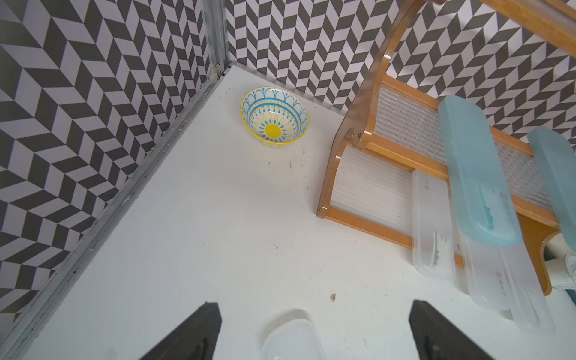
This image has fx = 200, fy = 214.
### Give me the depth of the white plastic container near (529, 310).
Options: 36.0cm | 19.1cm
36.0cm

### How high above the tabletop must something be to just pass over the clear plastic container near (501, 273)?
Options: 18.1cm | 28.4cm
18.1cm

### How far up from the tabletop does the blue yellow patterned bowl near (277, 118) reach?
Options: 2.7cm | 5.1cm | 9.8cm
5.1cm

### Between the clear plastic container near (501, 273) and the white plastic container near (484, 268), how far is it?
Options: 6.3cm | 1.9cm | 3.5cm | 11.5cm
3.5cm

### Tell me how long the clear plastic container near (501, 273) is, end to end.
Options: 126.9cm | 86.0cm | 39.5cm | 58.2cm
39.5cm

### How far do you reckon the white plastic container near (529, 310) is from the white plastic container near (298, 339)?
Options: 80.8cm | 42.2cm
42.2cm

